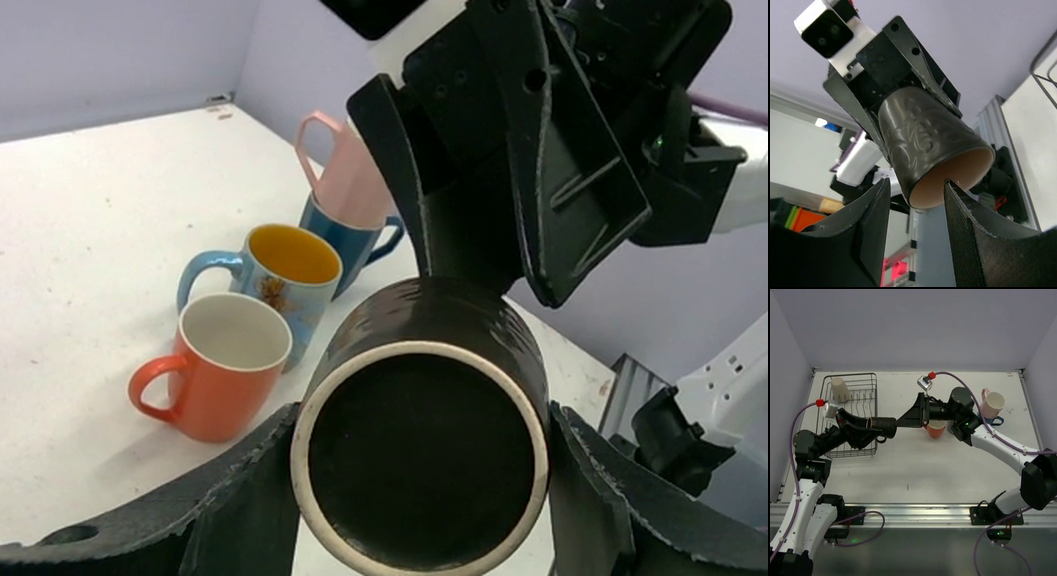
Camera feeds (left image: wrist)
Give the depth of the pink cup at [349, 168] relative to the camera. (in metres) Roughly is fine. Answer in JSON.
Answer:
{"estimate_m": 0.57}
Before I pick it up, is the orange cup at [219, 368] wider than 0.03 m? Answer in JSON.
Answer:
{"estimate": true}
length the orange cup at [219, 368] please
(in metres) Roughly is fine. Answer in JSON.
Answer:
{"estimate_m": 0.11}
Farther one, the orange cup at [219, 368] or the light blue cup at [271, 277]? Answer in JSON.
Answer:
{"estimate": "light blue cup"}
